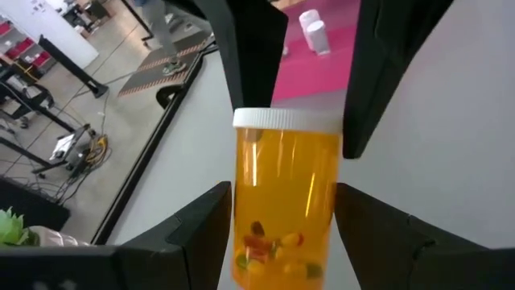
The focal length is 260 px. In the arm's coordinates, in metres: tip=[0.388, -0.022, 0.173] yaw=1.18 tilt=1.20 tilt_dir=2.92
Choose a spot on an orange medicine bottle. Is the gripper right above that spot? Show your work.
Orange medicine bottle: at (286, 201)
Where the gripper would land: (283, 192)
Error right in the image ≈ 0.004 m
Error up in the image ≈ -0.013 m
Image right, in the arm's axes = (cos(yaw), sin(yaw)) = (cos(1.18), sin(1.18)) = (0.381, 0.925)
Image up, in the arm's axes = (-sin(yaw), cos(yaw)) = (-0.925, 0.381)
Move = error right × image right + error up × image up = 0.004 × (0.381, 0.925) + (-0.013) × (-0.925, 0.381) = (0.014, -0.001) m
New position = tip + move = (0.388, -0.022) + (0.014, -0.001) = (0.402, -0.023) m
Distance to move = √(0.014² + (-0.001)²) = 0.014 m
Lined up (within 0.02 m)? 0.014 < 0.02, so yes
